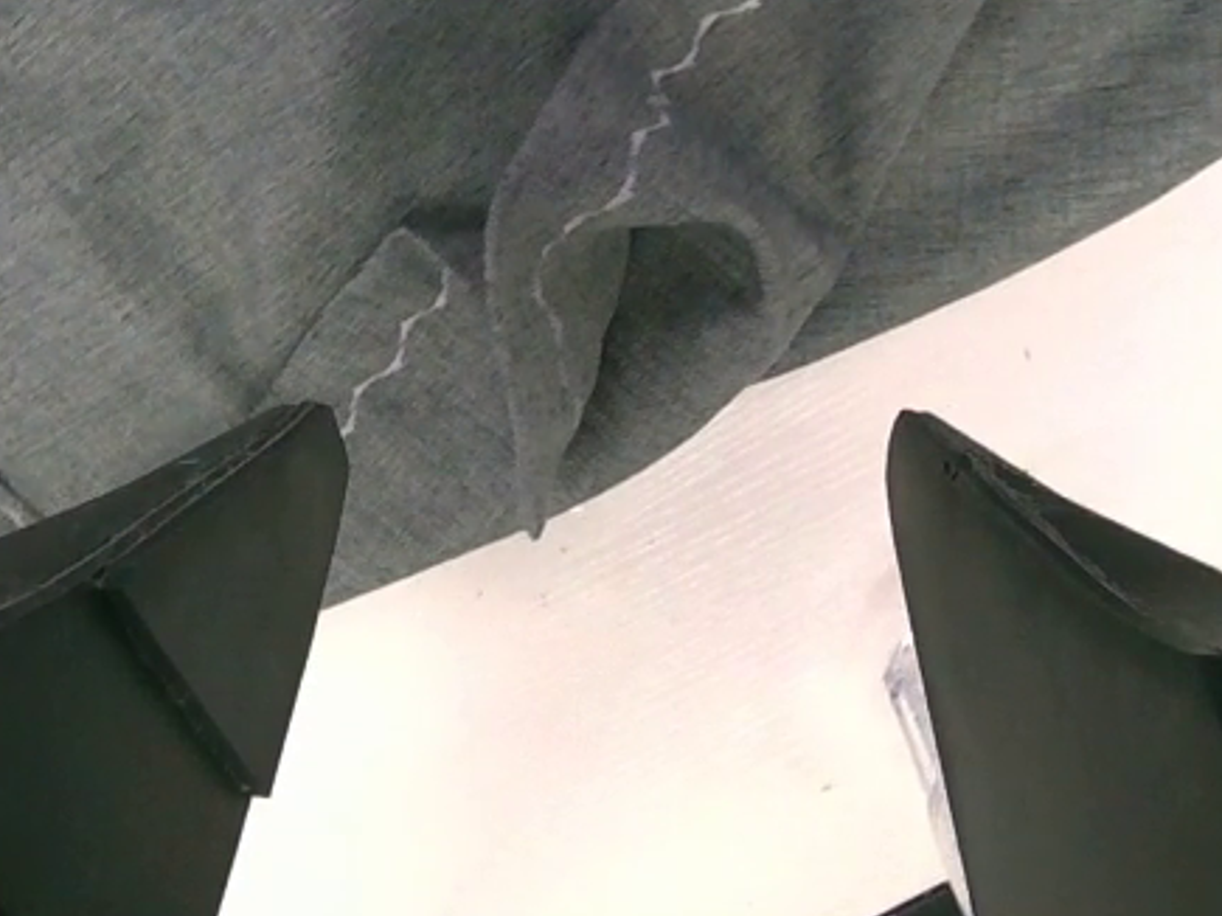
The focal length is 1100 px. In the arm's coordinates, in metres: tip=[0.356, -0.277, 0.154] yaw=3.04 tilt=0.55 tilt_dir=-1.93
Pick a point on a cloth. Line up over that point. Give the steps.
Cloth: at (493, 40)
Spot straight below the gripper: (565, 247)
Gap right in the picture ≈ -0.013 m
Gap up in the picture ≈ 0.034 m
Picture right, in the arm's axes = (cos(yaw), sin(yaw)) = (cos(3.04), sin(3.04)) = (-0.995, 0.101)
Picture up, in the arm's axes = (-sin(yaw), cos(yaw)) = (-0.101, -0.995)
Move = gap right · picture right + gap up · picture up = -0.013 · (-0.995, 0.101) + 0.034 · (-0.101, -0.995) = (0.010, -0.035) m
New position = tip + move = (0.356, -0.277) + (0.010, -0.035) = (0.366, -0.312) m
Length of the move = √(0.010² + (-0.035)²) = 0.036 m
Lined up to begin with (within 0.02 m)? 0.036 ≥ 0.02, so no
